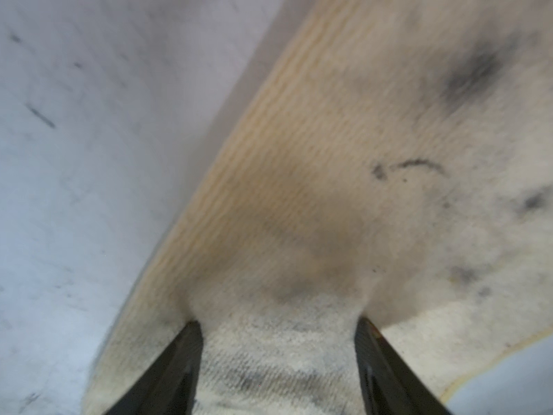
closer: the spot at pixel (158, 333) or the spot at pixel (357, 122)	spot at pixel (357, 122)
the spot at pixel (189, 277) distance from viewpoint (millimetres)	85
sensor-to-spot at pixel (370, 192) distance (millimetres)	75
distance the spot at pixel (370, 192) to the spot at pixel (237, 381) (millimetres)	98
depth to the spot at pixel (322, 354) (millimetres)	105
